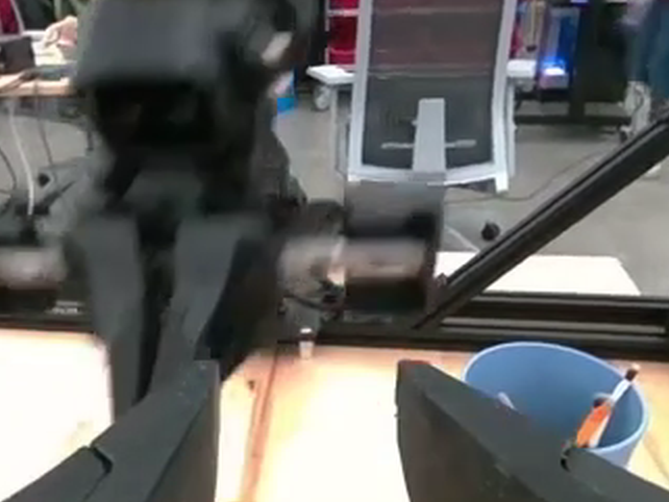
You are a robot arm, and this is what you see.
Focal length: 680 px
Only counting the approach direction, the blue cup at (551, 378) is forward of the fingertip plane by 0.234 metres.
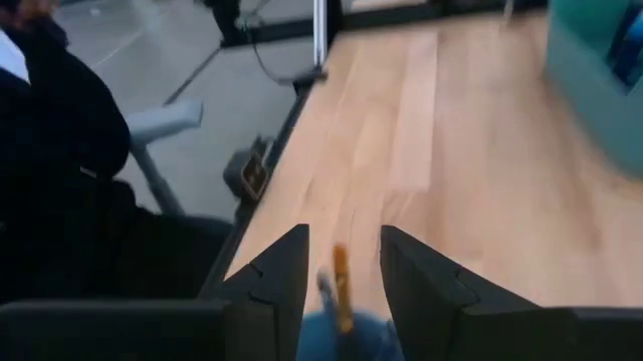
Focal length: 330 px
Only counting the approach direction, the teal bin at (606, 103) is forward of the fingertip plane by 0.203 metres.
